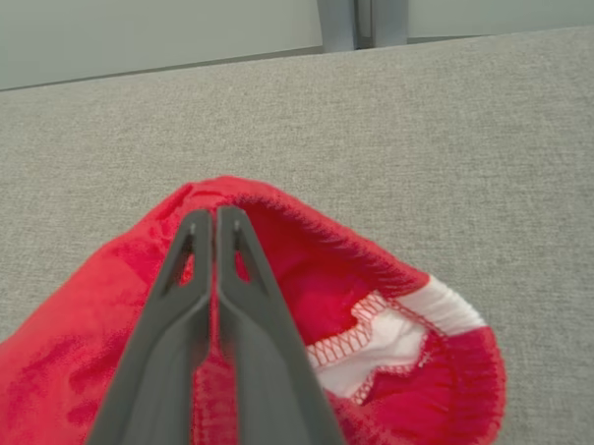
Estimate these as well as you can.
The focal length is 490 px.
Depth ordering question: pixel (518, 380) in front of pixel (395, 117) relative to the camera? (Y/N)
Y

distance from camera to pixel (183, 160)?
Roughly 0.264 m

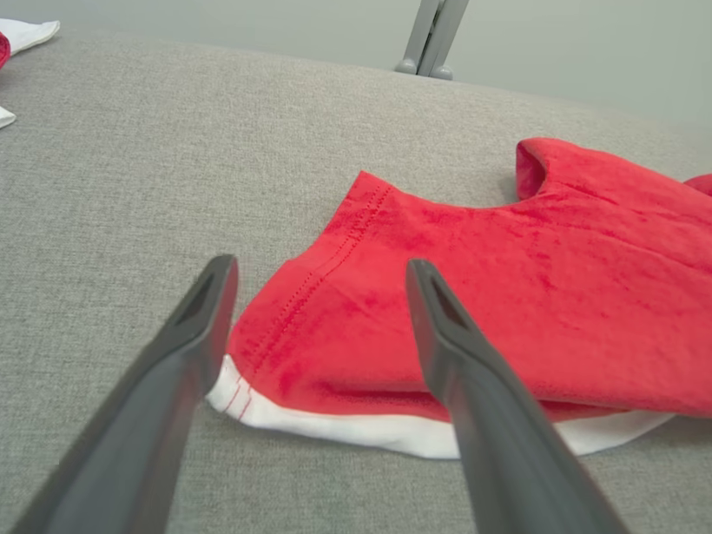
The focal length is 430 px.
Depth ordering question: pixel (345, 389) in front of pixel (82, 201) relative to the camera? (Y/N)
Y

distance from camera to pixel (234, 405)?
Roughly 0.147 m

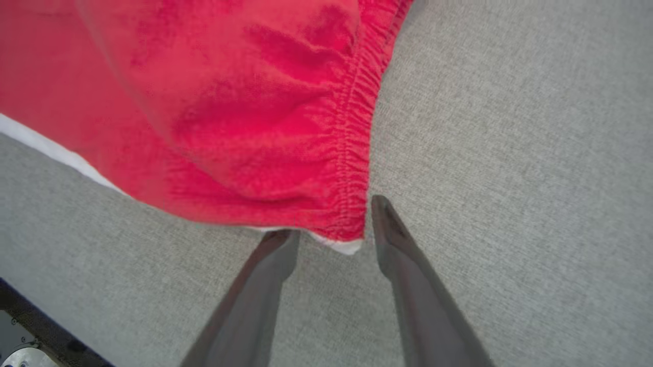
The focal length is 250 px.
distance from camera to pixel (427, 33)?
Roughly 0.136 m

